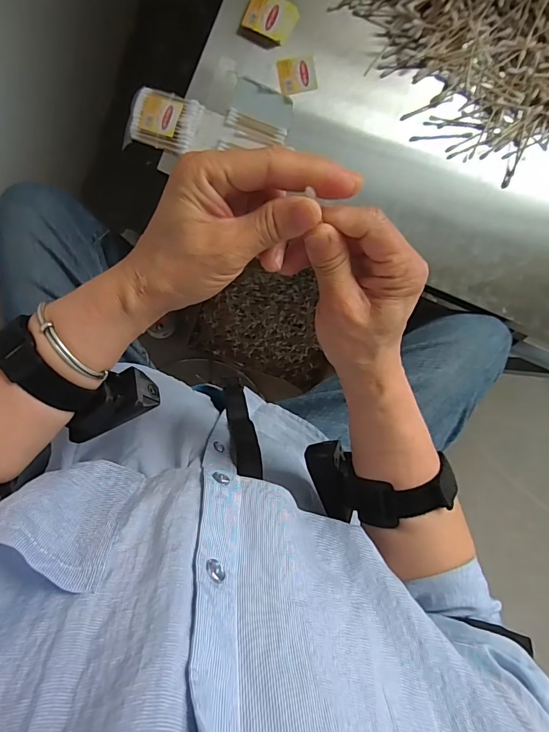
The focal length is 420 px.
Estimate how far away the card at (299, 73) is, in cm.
49.1
